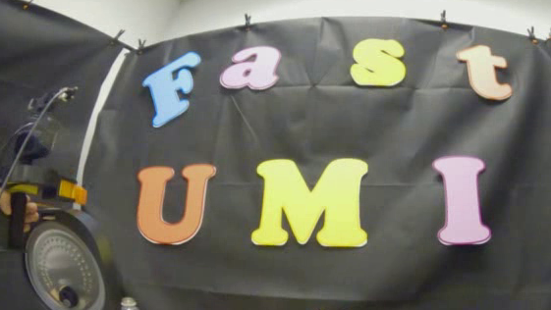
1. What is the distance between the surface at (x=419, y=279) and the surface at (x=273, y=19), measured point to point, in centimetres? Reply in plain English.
Just about 134.7 cm.
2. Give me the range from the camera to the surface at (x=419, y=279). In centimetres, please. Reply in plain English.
Approximately 73.2 cm.
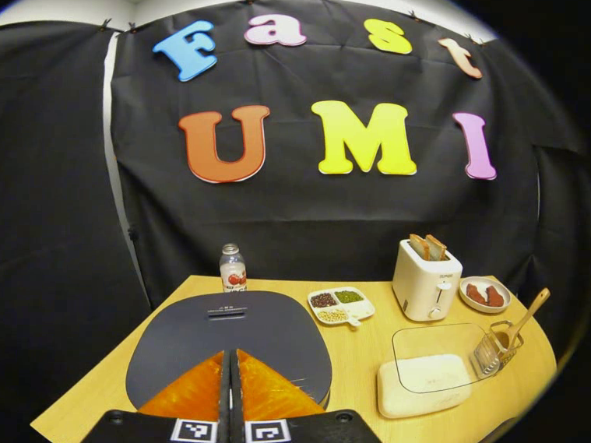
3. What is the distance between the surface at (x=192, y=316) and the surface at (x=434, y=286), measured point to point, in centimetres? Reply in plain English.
Just about 47.8 cm.
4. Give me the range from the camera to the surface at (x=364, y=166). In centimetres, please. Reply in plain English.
Approximately 76.6 cm.
